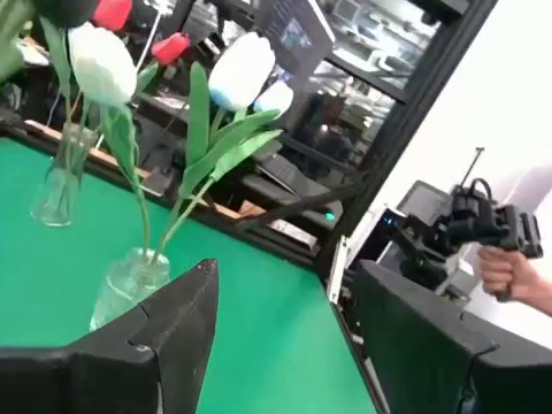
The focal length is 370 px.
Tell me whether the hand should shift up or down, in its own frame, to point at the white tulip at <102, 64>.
up
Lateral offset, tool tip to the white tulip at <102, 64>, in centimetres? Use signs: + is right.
-9
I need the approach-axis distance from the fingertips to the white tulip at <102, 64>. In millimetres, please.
132
